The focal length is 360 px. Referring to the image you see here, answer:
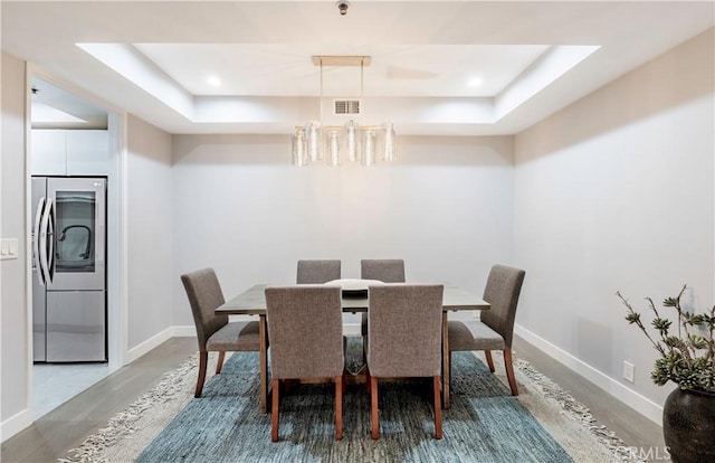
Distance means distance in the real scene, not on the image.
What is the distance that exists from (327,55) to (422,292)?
1.99 m

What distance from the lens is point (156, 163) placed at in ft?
12.9

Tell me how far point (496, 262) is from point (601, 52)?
258cm

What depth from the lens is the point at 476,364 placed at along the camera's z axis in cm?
330

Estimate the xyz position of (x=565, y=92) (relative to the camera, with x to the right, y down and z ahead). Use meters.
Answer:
(1.70, -1.13, 2.95)

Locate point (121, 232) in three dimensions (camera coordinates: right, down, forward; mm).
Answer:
(-2198, 5, 3361)

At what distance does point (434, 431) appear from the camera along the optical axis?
7.29ft

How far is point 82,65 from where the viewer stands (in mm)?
2432

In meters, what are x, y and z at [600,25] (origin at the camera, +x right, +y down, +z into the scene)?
(1.31, -1.11, 1.94)

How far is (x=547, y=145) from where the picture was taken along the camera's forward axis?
11.9ft

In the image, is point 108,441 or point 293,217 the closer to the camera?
point 108,441

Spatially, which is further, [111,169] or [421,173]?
[421,173]

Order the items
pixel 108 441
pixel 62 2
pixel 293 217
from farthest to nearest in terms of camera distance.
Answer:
pixel 293 217 > pixel 108 441 > pixel 62 2

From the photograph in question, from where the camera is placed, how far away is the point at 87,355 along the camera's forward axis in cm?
339

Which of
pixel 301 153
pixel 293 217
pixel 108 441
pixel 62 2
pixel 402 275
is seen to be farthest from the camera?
pixel 293 217

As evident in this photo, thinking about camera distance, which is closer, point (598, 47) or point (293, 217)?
point (598, 47)

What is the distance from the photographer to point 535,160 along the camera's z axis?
3.88 metres

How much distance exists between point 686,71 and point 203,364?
3.66 metres

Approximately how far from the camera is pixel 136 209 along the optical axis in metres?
3.57

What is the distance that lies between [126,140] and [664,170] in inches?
169

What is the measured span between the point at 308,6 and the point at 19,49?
1858mm

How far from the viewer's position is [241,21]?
1934 millimetres

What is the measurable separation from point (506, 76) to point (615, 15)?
1479mm
